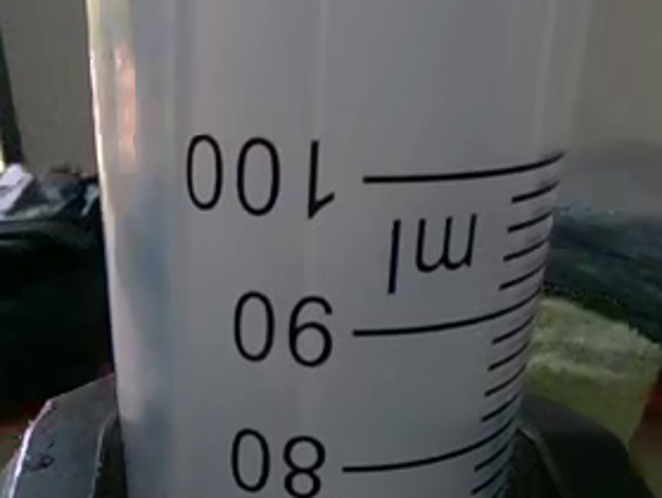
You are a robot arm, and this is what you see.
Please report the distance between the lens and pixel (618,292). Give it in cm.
It's 40.3 centimetres away.
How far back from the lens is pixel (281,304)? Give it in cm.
Approximately 6.3 centimetres.
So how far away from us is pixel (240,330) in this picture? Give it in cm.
Close to 6.4 centimetres.
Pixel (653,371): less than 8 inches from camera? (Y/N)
N
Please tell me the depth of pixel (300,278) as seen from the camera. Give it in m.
Somewhere near 0.063 metres.
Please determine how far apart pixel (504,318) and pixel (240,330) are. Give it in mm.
Straight line: 19 millimetres.
